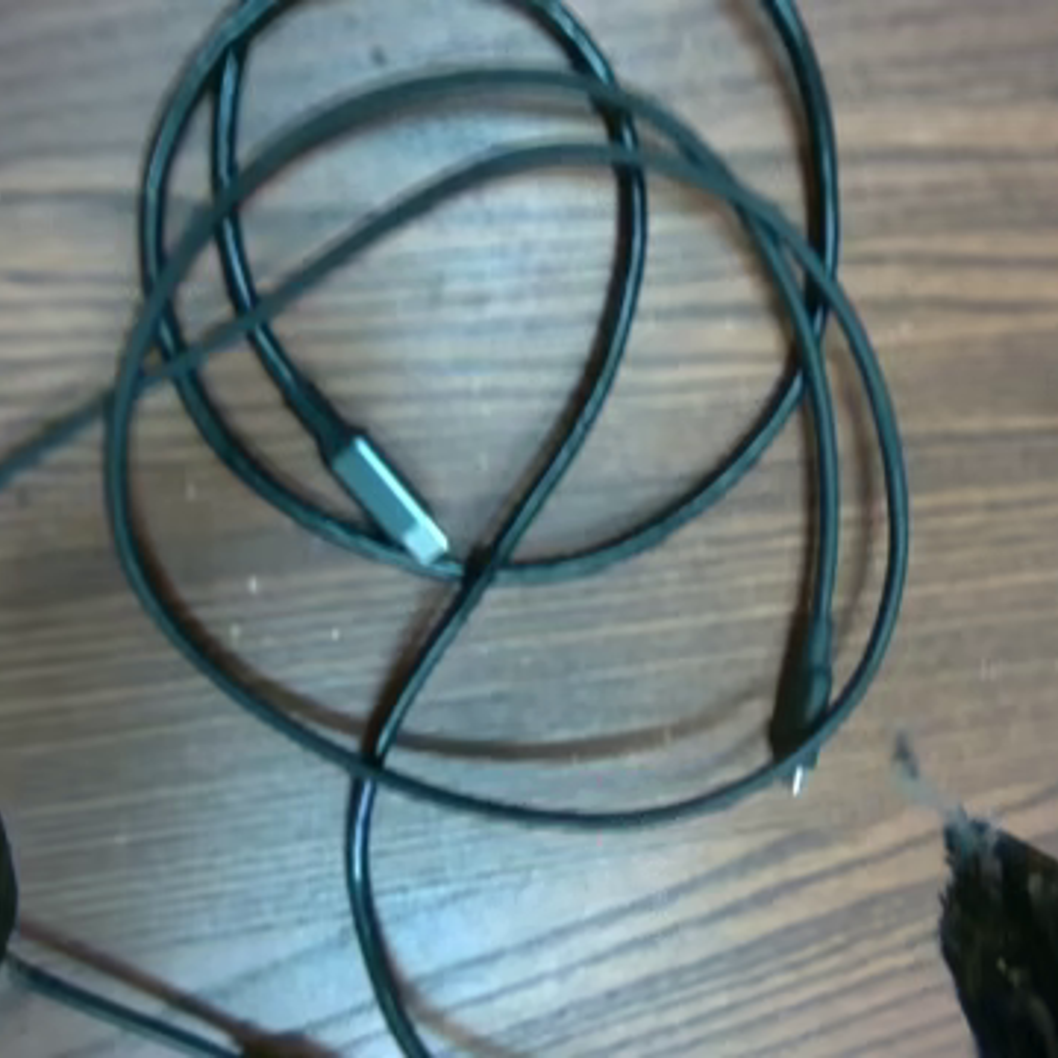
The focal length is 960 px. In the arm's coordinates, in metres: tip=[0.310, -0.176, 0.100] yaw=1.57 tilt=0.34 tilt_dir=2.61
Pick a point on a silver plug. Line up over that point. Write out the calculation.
Silver plug: at (398, 506)
Where the gripper would land: (396, 608)
Error right in the picture ~ 0.000 m
Error up in the picture ~ 0.023 m
Picture right, in the arm's axes = (cos(yaw), sin(yaw)) = (cos(1.57), sin(1.57)) = (0.001, 1.000)
Picture up, in the arm's axes = (-sin(yaw), cos(yaw)) = (-1.000, 0.001)
Move = error right * picture right + error up * picture up = 0.000 * (0.001, 1.000) + 0.023 * (-1.000, 0.001) = (-0.023, 0.000) m
Target = tip + move = (0.310, -0.176) + (-0.023, 0.000) = (0.287, -0.176) m
Length of the move = sqrt((-0.023)**2 + 0.000**2) = 0.023 m
Lined up already (within 0.02 m)? 0.023 >= 0.02, so no
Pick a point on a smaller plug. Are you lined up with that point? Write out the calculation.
Smaller plug: at (794, 721)
Where the gripper would land: (396, 608)
Error right in the picture ~ 0.092 m
Error up in the picture ~ -0.029 m
Picture right, in the arm's axes = (cos(yaw), sin(yaw)) = (cos(1.57), sin(1.57)) = (0.001, 1.000)
Picture up, in the arm's axes = (-sin(yaw), cos(yaw)) = (-1.000, 0.001)
Move = error right * picture right + error up * picture up = 0.092 * (0.001, 1.000) + (-0.029) * (-1.000, 0.001) = (0.029, 0.092) m
Target = tip + move = (0.310, -0.176) + (0.029, 0.092) = (0.339, -0.084) m
Length of the move = sqrt(0.029**2 + 0.092**2) = 0.096 m
Lined up (within 0.02 m)? 0.096 >= 0.02, so no
